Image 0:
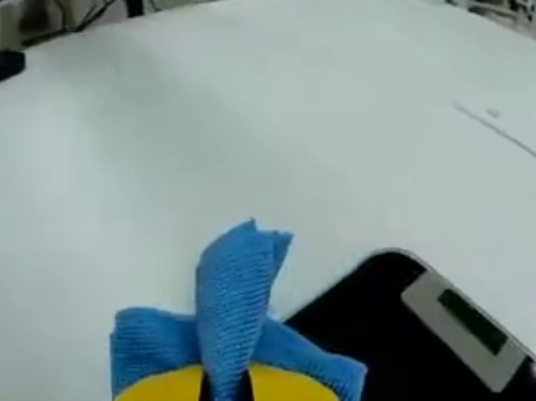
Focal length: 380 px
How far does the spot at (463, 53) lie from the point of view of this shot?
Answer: approx. 458 mm
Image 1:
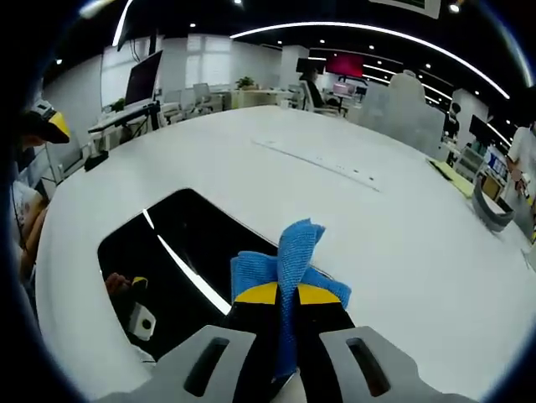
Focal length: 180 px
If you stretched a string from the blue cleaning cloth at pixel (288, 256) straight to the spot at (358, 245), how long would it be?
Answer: approx. 95 mm
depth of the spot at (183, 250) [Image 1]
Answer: approx. 144 mm
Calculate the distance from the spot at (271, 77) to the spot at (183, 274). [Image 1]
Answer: approx. 6574 mm
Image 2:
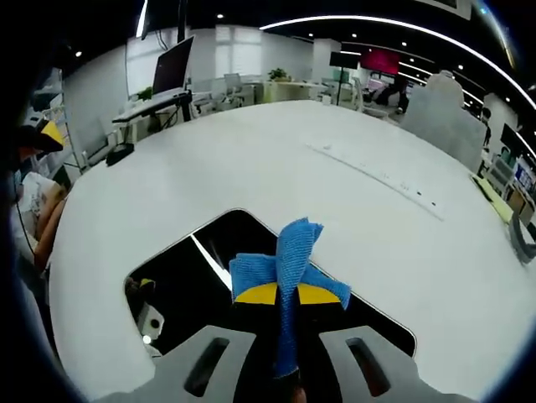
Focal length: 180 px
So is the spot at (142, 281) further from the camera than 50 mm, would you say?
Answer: yes
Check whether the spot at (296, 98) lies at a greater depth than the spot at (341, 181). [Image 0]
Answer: yes
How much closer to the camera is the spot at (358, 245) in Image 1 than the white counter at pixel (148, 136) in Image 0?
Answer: 84 mm
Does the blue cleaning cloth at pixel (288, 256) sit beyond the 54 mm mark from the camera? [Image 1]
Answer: yes
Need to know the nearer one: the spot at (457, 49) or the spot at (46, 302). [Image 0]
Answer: the spot at (46, 302)
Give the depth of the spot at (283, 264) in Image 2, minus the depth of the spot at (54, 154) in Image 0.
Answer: -122 mm
